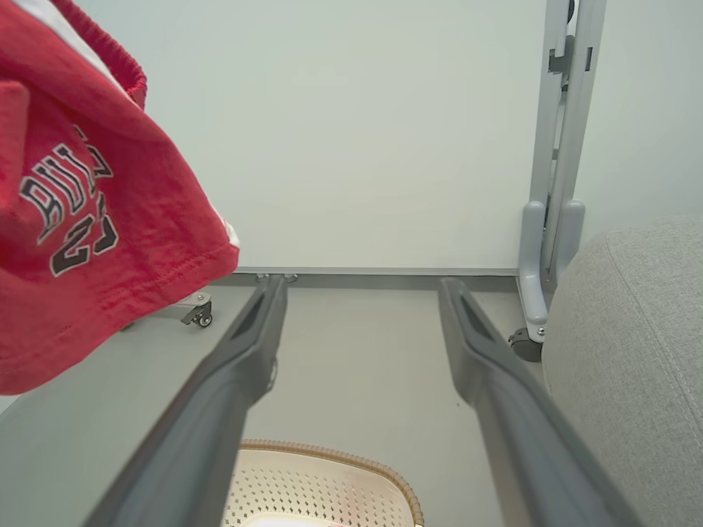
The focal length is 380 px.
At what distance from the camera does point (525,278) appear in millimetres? 782 millimetres
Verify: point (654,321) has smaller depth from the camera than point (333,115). Yep
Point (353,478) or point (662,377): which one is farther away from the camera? Point (353,478)
